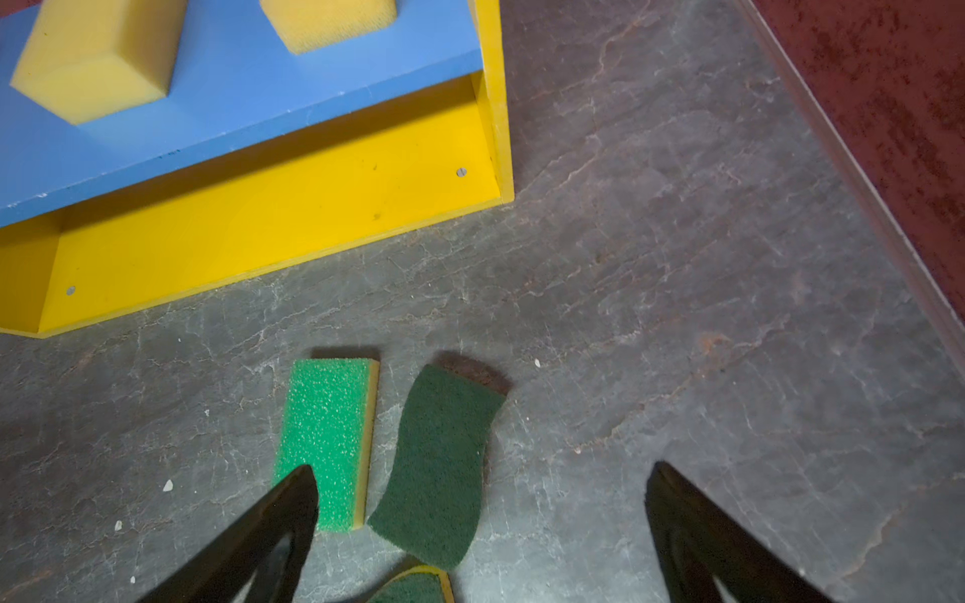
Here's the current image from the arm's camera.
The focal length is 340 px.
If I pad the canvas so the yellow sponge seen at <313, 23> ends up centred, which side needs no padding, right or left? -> Right.
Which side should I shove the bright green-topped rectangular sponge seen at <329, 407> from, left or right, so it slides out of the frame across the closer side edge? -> Right.
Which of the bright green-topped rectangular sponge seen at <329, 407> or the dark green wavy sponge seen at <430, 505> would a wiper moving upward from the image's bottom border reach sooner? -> The dark green wavy sponge.
